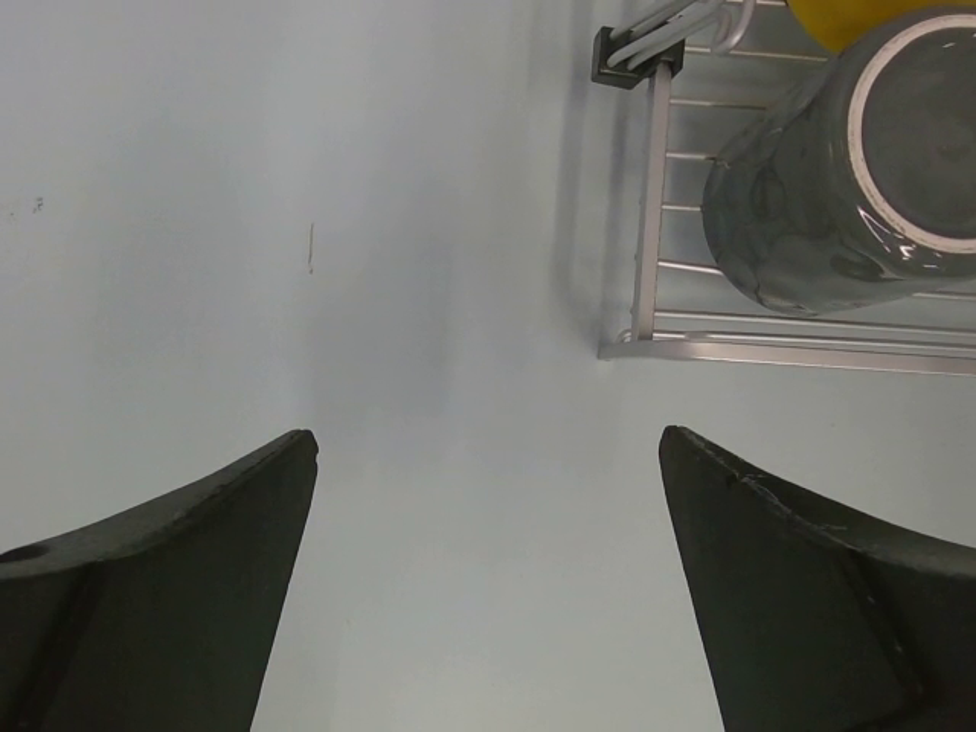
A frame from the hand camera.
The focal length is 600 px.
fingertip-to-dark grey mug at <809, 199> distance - 13.1 centimetres
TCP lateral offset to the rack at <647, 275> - 6.4 centimetres to the right
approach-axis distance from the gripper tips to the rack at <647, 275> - 10.0 centimetres
